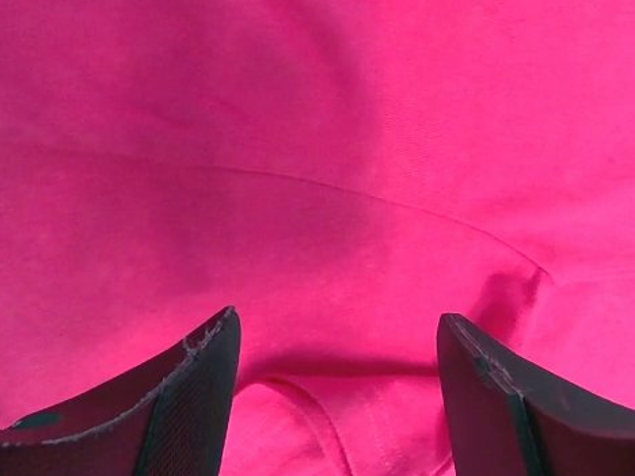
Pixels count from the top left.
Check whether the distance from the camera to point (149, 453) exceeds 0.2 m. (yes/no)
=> No
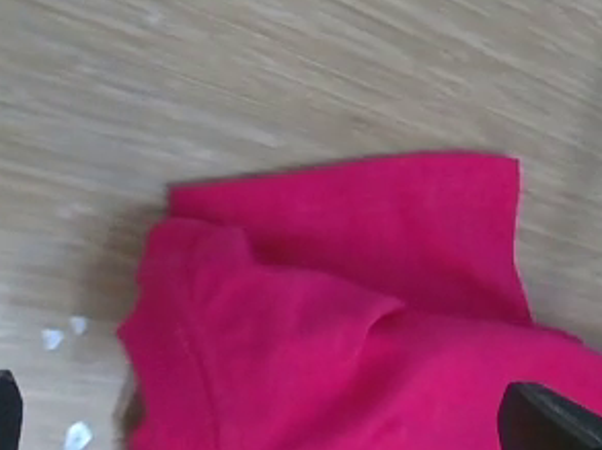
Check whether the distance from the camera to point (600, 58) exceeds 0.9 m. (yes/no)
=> No
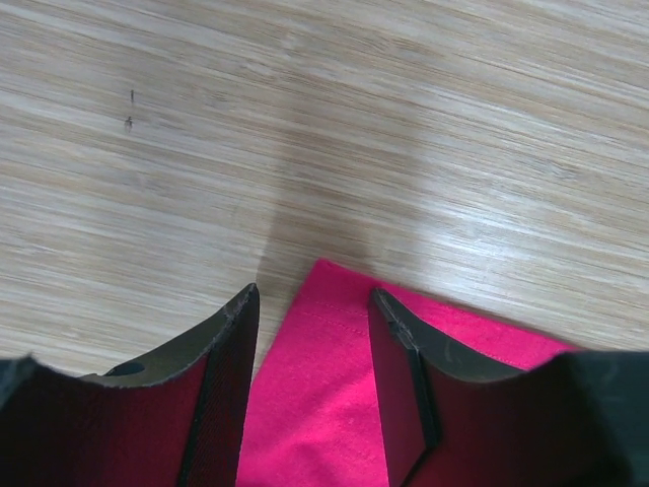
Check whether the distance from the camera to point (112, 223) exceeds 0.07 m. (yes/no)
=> Yes
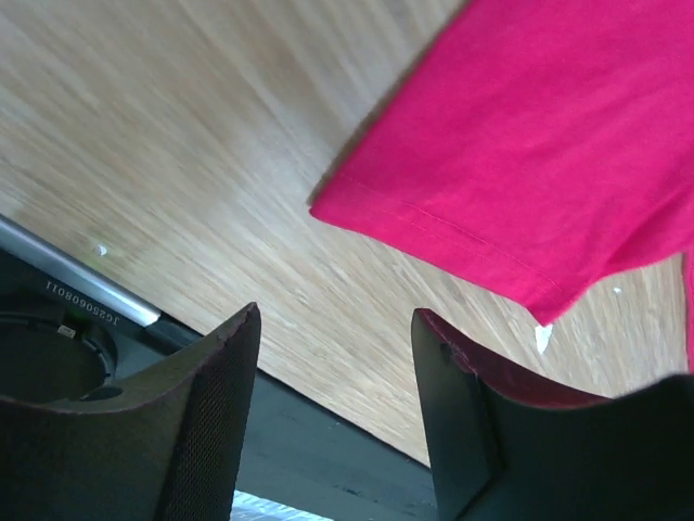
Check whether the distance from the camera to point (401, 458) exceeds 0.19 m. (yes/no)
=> Yes
